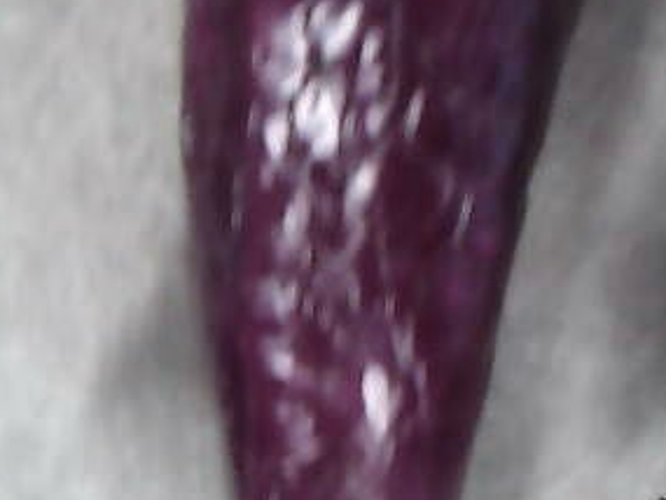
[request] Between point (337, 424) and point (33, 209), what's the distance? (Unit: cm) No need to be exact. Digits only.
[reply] 7
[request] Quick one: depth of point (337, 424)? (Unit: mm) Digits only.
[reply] 109
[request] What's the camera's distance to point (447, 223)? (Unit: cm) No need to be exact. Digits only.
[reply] 10
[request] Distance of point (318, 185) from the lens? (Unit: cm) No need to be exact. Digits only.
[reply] 10
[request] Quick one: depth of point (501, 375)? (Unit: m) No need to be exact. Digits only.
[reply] 0.15
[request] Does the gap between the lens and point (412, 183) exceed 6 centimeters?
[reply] Yes
